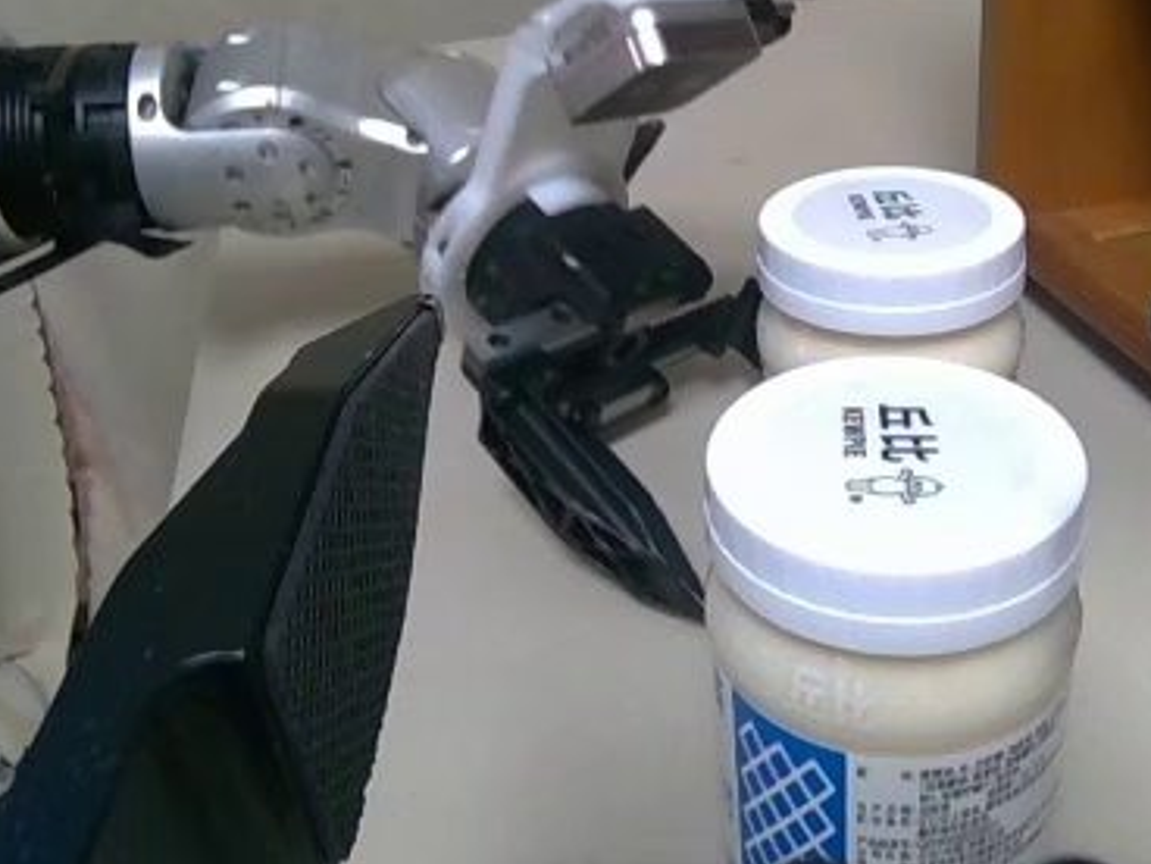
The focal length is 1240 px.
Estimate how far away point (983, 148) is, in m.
0.411
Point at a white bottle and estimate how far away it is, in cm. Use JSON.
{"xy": [892, 508], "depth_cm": 17.4}
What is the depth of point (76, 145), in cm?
33.5
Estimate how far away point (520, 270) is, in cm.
31.2
